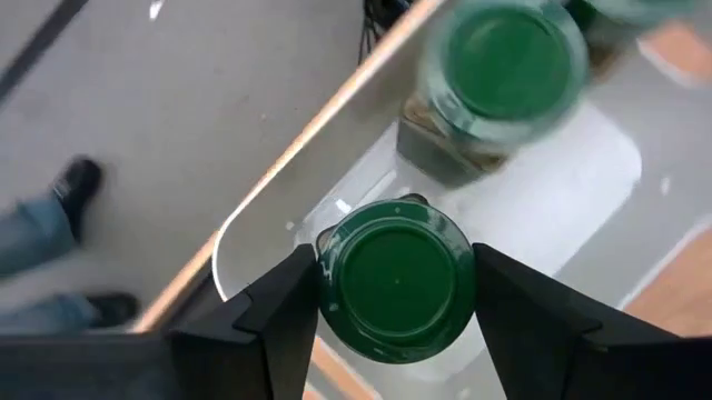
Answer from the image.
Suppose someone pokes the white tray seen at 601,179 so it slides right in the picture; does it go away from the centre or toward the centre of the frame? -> away from the centre
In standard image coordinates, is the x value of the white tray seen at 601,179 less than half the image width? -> no
